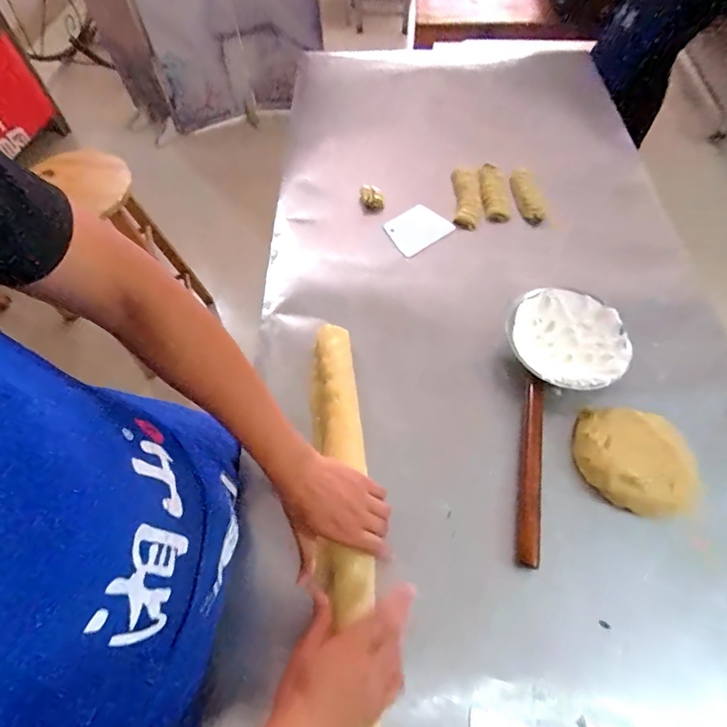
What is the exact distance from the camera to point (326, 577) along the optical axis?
49.1cm

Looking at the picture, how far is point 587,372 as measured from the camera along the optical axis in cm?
66.5

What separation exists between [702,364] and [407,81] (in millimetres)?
991

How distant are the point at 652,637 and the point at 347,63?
1445 millimetres

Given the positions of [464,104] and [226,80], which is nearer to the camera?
[464,104]

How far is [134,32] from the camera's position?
1.97 metres

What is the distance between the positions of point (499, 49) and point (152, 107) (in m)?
1.82

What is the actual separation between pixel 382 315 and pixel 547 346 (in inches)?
11.53

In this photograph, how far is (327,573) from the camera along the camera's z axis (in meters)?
0.49

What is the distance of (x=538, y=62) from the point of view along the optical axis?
1.02 m

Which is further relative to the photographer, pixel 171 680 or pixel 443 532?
pixel 443 532

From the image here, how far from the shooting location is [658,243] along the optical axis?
3.943 ft

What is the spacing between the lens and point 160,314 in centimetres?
40.4

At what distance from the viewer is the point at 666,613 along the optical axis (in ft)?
1.73

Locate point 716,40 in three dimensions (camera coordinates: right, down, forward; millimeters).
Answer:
(1537, -1407, 1854)

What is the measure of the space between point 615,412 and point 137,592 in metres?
0.62

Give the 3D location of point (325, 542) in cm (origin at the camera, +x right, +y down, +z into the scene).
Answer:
(-4.5, 21.3, 50.7)

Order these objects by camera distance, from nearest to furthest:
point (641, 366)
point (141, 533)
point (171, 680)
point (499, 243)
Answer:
point (141, 533) < point (171, 680) < point (641, 366) < point (499, 243)

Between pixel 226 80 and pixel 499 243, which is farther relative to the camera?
pixel 226 80

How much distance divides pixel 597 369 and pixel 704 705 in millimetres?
420

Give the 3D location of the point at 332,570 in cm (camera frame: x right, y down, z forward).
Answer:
(-3.6, 23.9, 49.3)

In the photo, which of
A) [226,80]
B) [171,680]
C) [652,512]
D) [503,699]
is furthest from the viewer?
[226,80]

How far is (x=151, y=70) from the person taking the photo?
2.10m
